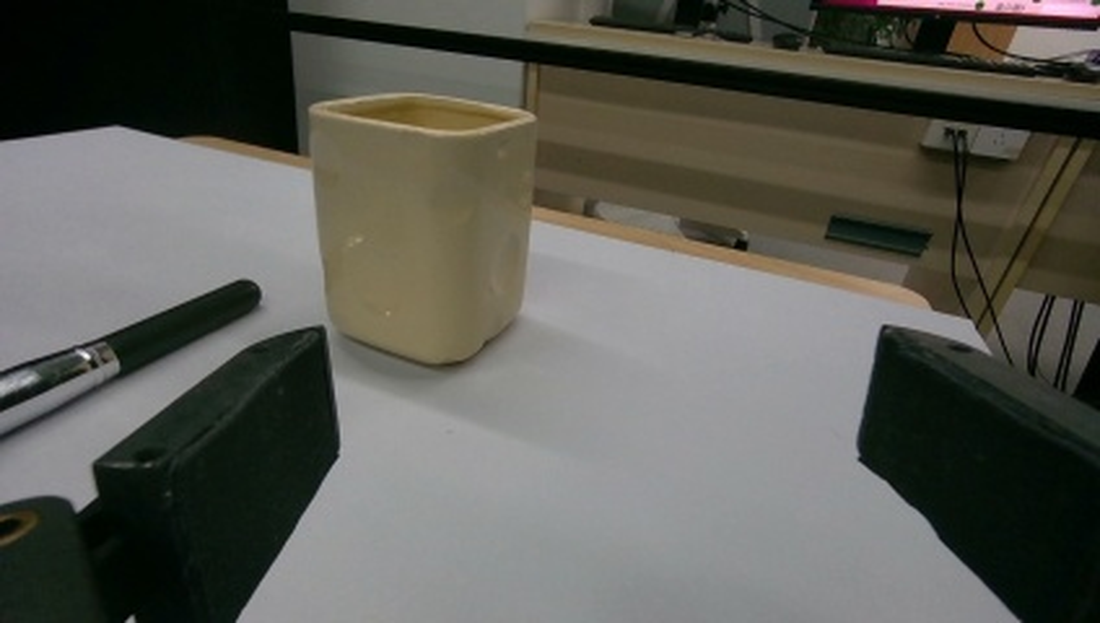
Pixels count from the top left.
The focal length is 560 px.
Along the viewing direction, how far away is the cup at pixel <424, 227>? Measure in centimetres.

22.6 centimetres.

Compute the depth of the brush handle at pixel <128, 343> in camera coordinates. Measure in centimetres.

23.9 centimetres.

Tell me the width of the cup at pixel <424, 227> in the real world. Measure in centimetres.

9.5 centimetres.

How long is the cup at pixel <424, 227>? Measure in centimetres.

13.6 centimetres.

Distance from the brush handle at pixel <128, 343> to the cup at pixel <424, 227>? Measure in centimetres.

13.9 centimetres.

